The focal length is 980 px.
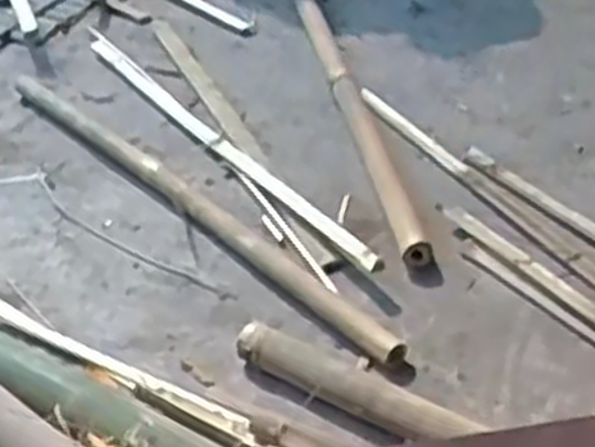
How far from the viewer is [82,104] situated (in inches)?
68.99

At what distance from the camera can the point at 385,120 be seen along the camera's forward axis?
1654 mm

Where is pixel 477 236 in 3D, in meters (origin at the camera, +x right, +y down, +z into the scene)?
(0.251, 0.019, 1.353)

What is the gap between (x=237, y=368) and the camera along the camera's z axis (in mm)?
1186

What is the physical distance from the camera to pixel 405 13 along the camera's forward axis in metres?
2.044

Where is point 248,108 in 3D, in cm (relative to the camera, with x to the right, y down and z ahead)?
(-8.3, -19.4, 167.4)

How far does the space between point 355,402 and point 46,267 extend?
1.722 feet

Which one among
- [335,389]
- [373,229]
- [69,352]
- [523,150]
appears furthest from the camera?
[523,150]

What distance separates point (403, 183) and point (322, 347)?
0.343 metres

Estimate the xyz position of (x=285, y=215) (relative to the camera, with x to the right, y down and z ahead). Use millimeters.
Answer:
(-17, -12, 1406)

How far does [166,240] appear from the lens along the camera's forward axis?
1.405m

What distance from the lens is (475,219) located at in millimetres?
1384

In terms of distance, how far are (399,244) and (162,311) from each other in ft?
1.063

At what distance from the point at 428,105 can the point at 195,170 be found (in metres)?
0.418

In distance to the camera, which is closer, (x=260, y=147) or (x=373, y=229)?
(x=373, y=229)

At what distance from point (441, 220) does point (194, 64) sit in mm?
663

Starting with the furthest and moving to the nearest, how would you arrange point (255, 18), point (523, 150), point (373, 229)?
point (255, 18) → point (523, 150) → point (373, 229)

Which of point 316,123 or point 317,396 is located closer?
point 317,396

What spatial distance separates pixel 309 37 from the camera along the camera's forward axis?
1.878 m

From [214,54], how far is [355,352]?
87.7 cm

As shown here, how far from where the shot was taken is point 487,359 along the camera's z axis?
1174 mm

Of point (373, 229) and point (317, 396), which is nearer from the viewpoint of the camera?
point (317, 396)

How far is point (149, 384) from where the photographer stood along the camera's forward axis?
1.164 m
